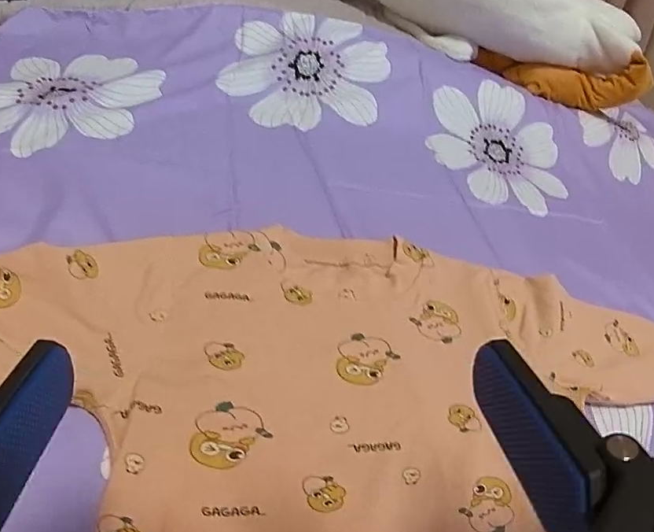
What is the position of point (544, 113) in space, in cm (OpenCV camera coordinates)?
(35.5, -23.2, 69.1)

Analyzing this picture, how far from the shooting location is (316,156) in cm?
52.2

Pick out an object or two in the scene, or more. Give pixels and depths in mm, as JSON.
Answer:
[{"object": "purple flowered sheet", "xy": [200, 167], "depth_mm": 449}, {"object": "orange long-sleeved baby garment", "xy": [279, 403], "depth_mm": 296}]

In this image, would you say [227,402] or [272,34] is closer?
[227,402]

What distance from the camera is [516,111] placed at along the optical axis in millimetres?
680

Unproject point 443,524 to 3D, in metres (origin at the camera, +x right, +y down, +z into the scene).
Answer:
(0.074, 0.159, 0.259)

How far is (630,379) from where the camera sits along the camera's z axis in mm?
386

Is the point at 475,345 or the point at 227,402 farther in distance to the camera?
the point at 475,345

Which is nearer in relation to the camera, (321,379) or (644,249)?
(321,379)

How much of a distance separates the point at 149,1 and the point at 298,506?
67.9cm

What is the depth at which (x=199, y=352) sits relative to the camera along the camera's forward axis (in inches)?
11.98

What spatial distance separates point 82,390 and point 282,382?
126 mm

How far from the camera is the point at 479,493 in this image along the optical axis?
0.281 m

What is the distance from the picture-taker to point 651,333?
1.475 ft

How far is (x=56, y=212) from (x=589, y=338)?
19.61 inches

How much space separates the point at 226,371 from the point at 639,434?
35.9cm

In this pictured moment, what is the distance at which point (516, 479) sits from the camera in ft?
0.964

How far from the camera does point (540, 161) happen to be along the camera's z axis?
0.663 metres
